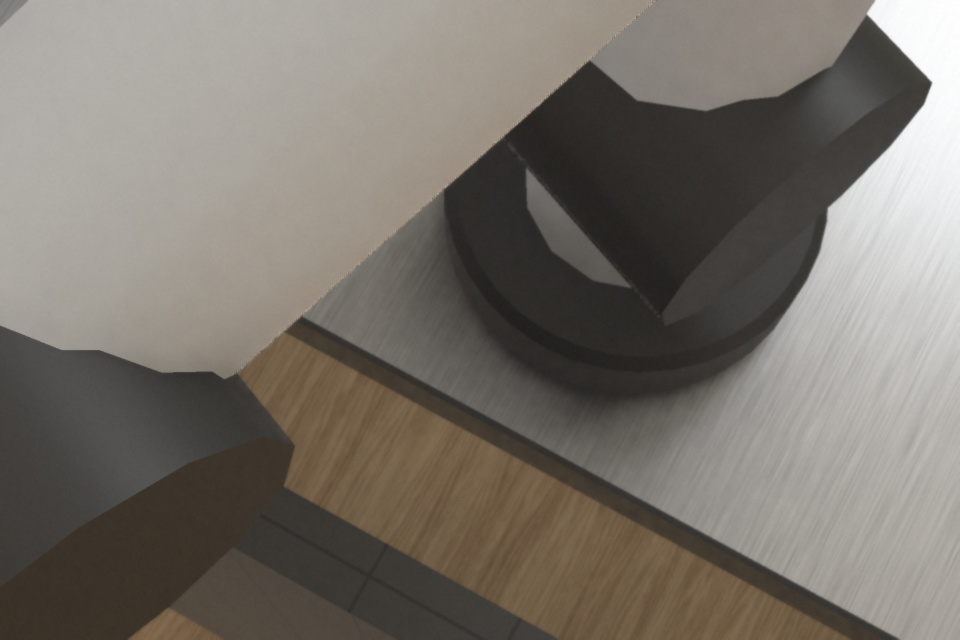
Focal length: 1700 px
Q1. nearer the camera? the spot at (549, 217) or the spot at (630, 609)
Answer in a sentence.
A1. Between the spot at (630, 609) and the spot at (549, 217), the nearer to the camera turns out to be the spot at (549, 217).

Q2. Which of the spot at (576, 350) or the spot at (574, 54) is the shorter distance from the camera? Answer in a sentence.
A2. Between the spot at (576, 350) and the spot at (574, 54), the one more in the foreground is the spot at (574, 54).

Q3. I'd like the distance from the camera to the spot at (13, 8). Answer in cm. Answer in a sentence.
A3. The range from the camera to the spot at (13, 8) is 59.8 cm.

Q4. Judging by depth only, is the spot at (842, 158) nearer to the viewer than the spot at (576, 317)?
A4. Yes.

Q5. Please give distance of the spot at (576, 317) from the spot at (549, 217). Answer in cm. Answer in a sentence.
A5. As the crow flies, the spot at (576, 317) to the spot at (549, 217) is 3.5 cm.

